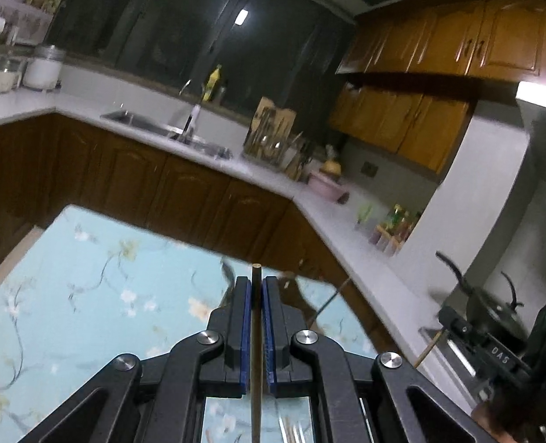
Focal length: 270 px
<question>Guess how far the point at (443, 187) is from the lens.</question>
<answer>1.04 m.</answer>
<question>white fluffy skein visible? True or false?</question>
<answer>False.</answer>
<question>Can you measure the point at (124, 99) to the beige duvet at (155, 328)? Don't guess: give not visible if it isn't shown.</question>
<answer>not visible</answer>
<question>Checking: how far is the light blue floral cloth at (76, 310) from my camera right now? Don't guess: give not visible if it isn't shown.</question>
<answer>0.34 m.</answer>
